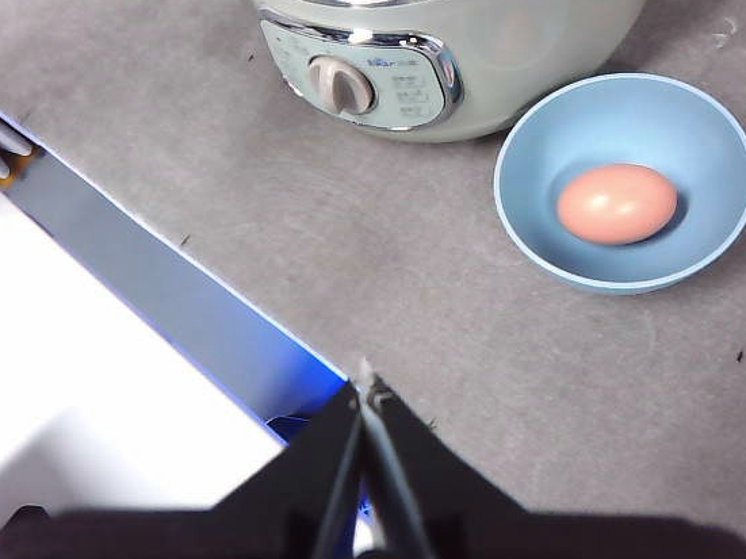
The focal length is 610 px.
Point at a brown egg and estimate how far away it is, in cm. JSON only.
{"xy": [615, 203], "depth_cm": 32.1}
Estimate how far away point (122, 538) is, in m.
0.054
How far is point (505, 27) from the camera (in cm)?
29.7
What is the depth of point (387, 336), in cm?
36.9
